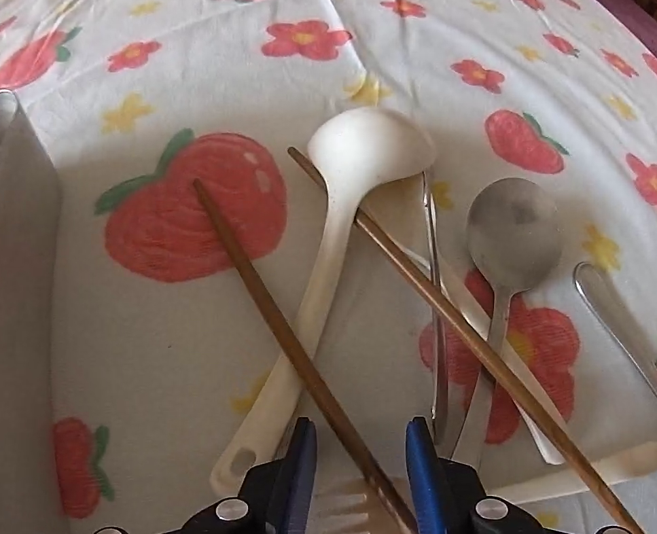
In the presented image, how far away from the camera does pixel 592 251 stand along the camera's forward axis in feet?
0.570

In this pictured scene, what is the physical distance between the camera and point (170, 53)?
22.3cm

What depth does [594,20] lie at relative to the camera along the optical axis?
0.357m

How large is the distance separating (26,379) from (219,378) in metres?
0.069

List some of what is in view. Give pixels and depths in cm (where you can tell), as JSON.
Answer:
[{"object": "brown chopstick", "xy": [289, 332], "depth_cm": 13.9}, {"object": "steel spoon", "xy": [509, 238], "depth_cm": 15.1}, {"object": "white ladle", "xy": [342, 190], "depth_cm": 15.1}, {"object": "pale plastic fork", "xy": [355, 527], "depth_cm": 11.1}, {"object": "steel tray", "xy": [2, 286]}]

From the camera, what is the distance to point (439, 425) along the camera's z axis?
0.129 metres

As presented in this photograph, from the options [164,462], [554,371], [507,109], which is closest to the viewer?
[164,462]

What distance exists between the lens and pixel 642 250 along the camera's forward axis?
18.0cm

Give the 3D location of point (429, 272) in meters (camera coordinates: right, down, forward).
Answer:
(0.038, 0.002, 0.156)

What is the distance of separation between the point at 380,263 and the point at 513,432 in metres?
0.080

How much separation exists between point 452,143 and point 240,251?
0.117 metres

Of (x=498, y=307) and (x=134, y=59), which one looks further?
(x=134, y=59)

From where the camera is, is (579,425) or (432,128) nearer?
(579,425)

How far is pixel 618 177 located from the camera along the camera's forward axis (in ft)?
0.676

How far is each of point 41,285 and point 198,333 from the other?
6.8cm

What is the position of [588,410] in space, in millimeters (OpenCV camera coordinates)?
(102, 54, 135)

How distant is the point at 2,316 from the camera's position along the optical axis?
101 mm

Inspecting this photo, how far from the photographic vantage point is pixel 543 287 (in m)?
0.160
